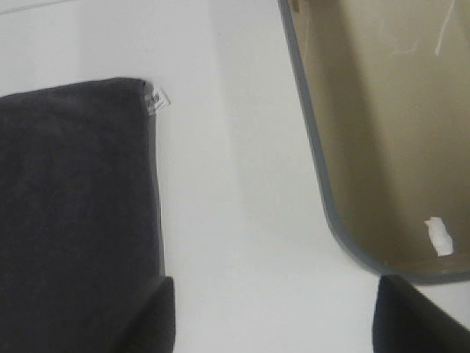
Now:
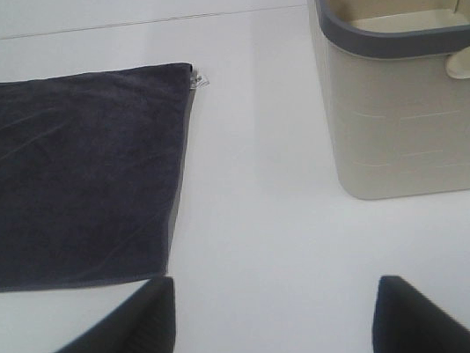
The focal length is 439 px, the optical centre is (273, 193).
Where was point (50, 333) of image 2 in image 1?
out of view
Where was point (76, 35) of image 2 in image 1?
out of view
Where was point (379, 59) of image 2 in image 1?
hidden
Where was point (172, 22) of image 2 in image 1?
out of view
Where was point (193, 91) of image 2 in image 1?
[152, 117]
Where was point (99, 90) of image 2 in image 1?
[35, 122]
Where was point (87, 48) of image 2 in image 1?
[3, 46]
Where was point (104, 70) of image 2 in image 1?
[33, 86]
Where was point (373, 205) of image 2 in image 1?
hidden
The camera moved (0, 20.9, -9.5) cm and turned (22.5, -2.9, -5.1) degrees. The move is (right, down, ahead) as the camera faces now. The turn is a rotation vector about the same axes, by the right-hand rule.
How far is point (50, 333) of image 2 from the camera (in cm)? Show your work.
Match in image 1: out of view, so can't triangulate
Estimated depth ≈ 36.1 cm
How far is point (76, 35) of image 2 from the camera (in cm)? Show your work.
Match in image 1: out of view, so can't triangulate
Estimated depth ≈ 61.6 cm
